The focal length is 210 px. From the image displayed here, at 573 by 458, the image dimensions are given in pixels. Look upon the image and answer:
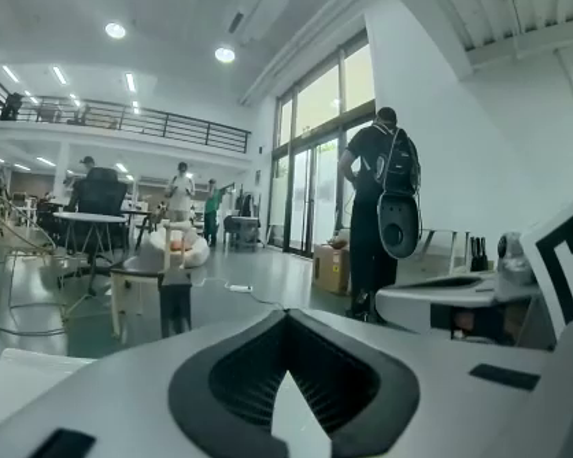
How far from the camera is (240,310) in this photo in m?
1.618

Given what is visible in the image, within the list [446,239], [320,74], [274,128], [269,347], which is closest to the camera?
[269,347]

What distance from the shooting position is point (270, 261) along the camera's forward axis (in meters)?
3.688

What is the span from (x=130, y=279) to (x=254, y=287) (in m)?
1.422

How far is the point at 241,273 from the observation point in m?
2.740

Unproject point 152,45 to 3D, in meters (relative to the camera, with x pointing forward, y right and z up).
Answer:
(3.295, -3.163, 4.277)

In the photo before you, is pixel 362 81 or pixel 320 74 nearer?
pixel 362 81

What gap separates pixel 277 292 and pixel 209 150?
4.405 m

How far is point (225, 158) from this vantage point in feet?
17.164

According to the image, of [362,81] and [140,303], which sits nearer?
[140,303]

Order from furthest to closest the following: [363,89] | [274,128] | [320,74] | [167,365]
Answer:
1. [274,128]
2. [320,74]
3. [363,89]
4. [167,365]

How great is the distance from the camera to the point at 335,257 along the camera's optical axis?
2.213 meters

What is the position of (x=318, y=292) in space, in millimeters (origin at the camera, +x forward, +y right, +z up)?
(2210, 350, -696)

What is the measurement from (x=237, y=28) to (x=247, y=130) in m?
2.727

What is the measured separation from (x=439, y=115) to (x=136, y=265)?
3048 millimetres

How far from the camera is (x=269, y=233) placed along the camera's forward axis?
17.608 feet

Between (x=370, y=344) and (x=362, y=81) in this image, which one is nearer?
(x=370, y=344)

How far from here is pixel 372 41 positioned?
7.791 feet

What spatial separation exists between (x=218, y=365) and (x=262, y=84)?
5.999 metres

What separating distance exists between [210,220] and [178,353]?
16.157 feet

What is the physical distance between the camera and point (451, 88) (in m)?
1.631

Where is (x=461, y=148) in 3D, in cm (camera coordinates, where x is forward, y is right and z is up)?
(167.1, 180.0, 78.9)

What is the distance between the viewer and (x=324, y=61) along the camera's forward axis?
371.3cm
